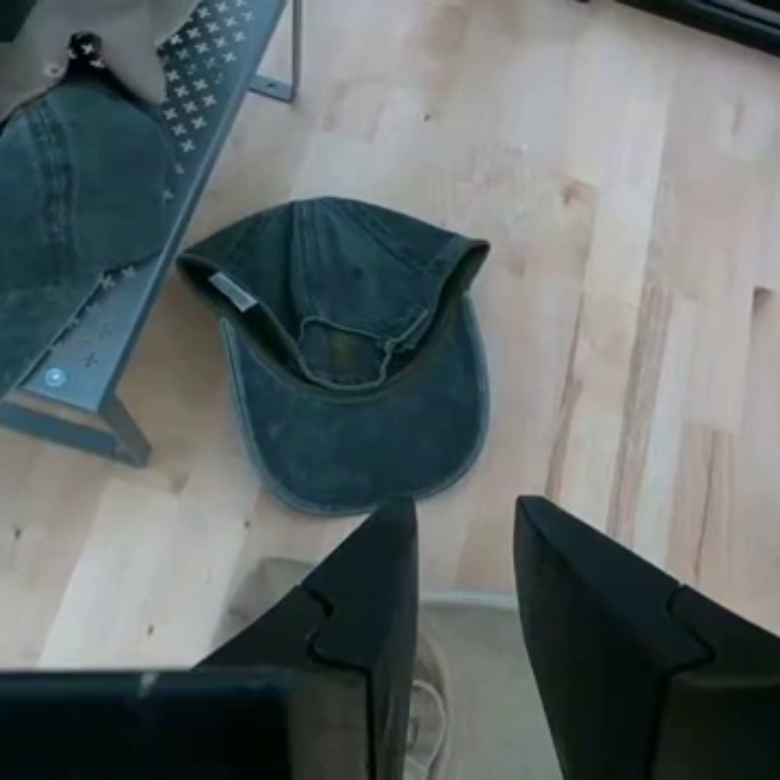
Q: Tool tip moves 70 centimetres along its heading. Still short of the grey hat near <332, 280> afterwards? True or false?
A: false
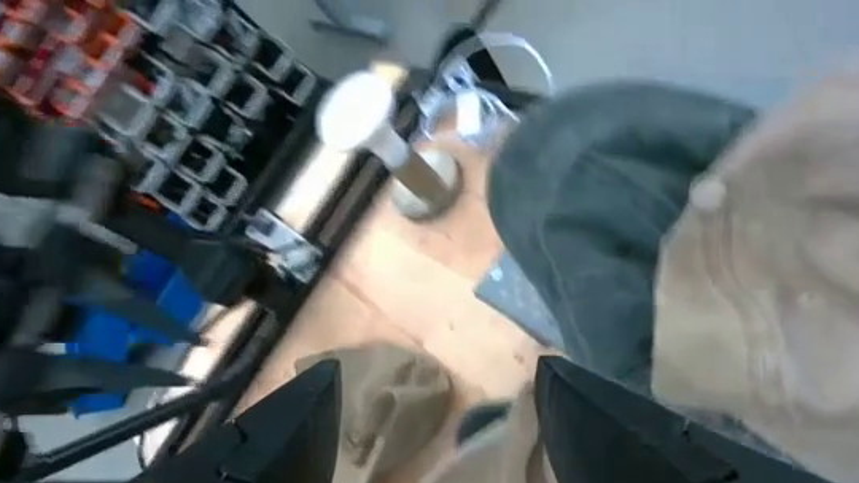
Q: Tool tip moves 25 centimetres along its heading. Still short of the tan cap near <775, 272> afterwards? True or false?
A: false
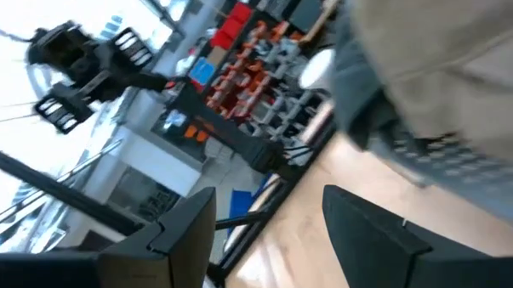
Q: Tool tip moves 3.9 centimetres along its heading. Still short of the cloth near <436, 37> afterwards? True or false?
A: true
